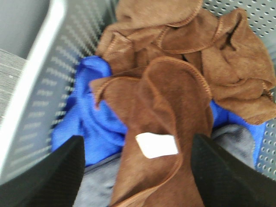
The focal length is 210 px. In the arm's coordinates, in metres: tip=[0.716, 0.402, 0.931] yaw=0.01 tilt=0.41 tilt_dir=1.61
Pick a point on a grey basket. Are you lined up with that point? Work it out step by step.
Grey basket: at (64, 65)
Spot straight below the gripper: (136, 132)
Error right in the picture ≈ -0.072 m
Error up in the picture ≈ 0.063 m
Picture right, in the arm's axes = (cos(yaw), sin(yaw)) = (cos(0.01), sin(0.01)) = (1.000, 0.010)
Picture up, in the arm's axes = (-sin(yaw), cos(yaw)) = (-0.010, 1.000)
Move = error right × picture right + error up × picture up = -0.072 × (1.000, 0.010) + 0.063 × (-0.010, 1.000) = (-0.073, 0.062) m
Target = tip + move = (0.716, 0.402) + (-0.073, 0.062) = (0.643, 0.464) m
Length of the move = √((-0.073)² + 0.062²) = 0.096 m
Lined up (within 0.02 m)? 0.096 ≥ 0.02, so no
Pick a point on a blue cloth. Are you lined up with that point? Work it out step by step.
Blue cloth: at (86, 125)
Spot straight below the gripper: (136, 132)
Error right in the picture ≈ -0.056 m
Error up in the picture ≈ 0.001 m
Picture right, in the arm's axes = (cos(yaw), sin(yaw)) = (cos(0.01), sin(0.01)) = (1.000, 0.010)
Picture up, in the arm's axes = (-sin(yaw), cos(yaw)) = (-0.010, 1.000)
Move = error right × picture right + error up × picture up = -0.056 × (1.000, 0.010) + 0.001 × (-0.010, 1.000) = (-0.056, 0.000) m
Target = tip + move = (0.716, 0.402) + (-0.056, 0.000) = (0.660, 0.402) m
Length of the move = √((-0.056)² + 0.000²) = 0.056 m
Lined up (within 0.02 m)? 0.056 ≥ 0.02, so no
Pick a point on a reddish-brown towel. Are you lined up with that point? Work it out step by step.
Reddish-brown towel: at (173, 86)
Spot straight below the gripper: (136, 132)
Error right in the picture ≈ 0.037 m
Error up in the picture ≈ 0.045 m
Picture right, in the arm's axes = (cos(yaw), sin(yaw)) = (cos(0.01), sin(0.01)) = (1.000, 0.010)
Picture up, in the arm's axes = (-sin(yaw), cos(yaw)) = (-0.010, 1.000)
Move = error right × picture right + error up × picture up = 0.037 × (1.000, 0.010) + 0.045 × (-0.010, 1.000) = (0.037, 0.045) m
Target = tip + move = (0.716, 0.402) + (0.037, 0.045) = (0.753, 0.447) m
Length of the move = √(0.037² + 0.045²) = 0.058 m
Lined up (within 0.02 m)? 0.058 ≥ 0.02, so no
